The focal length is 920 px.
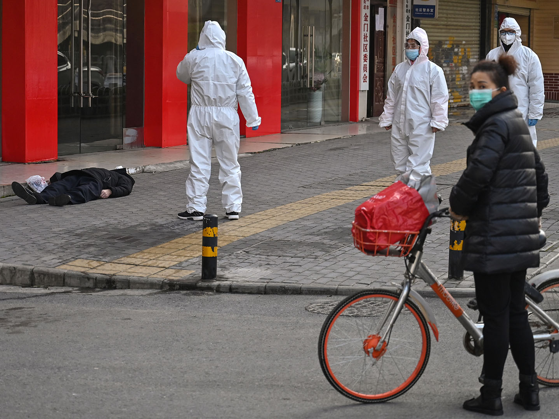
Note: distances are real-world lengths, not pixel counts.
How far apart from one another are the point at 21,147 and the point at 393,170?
5.32 meters

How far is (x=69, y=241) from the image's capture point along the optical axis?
8.69 m

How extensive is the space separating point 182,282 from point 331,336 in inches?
117

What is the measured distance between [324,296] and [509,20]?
5.11 m

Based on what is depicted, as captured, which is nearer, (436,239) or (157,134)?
(436,239)

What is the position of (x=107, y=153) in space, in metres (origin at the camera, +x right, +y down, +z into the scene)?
(-2.75, -0.89, 14.83)

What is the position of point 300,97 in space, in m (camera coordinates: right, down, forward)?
(0.44, -2.39, 19.53)

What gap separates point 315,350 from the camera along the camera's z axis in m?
5.52

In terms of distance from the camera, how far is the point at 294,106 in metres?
19.3

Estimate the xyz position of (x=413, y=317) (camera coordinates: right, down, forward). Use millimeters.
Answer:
(670, 542, 4583)

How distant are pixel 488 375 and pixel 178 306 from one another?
2918 mm

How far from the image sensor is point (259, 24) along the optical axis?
17458 millimetres

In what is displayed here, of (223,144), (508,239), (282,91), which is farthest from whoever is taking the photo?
(282,91)

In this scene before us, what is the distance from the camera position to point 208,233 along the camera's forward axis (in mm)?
7141

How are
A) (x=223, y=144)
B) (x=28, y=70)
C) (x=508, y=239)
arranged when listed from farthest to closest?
1. (x=28, y=70)
2. (x=223, y=144)
3. (x=508, y=239)

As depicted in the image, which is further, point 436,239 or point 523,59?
point 523,59

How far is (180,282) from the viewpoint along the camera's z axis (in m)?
7.32

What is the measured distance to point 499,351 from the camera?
172 inches

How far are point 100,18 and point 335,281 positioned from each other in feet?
29.4

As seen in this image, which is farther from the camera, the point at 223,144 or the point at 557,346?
the point at 223,144

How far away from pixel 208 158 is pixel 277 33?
8.88 metres

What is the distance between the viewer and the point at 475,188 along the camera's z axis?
4208 millimetres

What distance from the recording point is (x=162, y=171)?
13.5 meters
